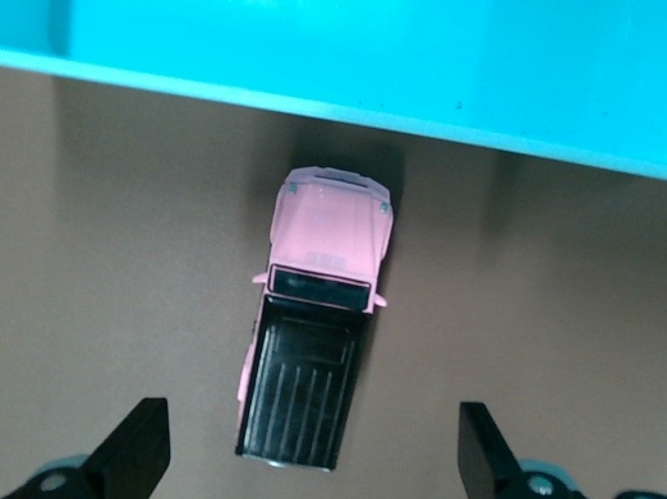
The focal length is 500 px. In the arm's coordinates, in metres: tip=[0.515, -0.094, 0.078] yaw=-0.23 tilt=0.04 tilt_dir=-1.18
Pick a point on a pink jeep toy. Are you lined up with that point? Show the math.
Pink jeep toy: at (331, 226)
Going straight down, the gripper lands at: (321, 366)
Offset right in the picture ~ 0.006 m
Offset up in the picture ~ 0.055 m
Picture right, in the arm's axes = (cos(yaw), sin(yaw)) = (cos(-0.23), sin(-0.23)) = (0.974, -0.228)
Picture up, in the arm's axes = (-sin(yaw), cos(yaw)) = (0.228, 0.974)
Move = offset right * picture right + offset up * picture up = 0.006 * (0.974, -0.228) + 0.055 * (0.228, 0.974) = (0.018, 0.052) m
Goal = tip + move = (0.515, -0.094) + (0.018, 0.052) = (0.533, -0.042) m
Length of the move = sqrt(0.018**2 + 0.052**2) = 0.055 m
Lined up (within 0.02 m)? 0.055 >= 0.02, so no
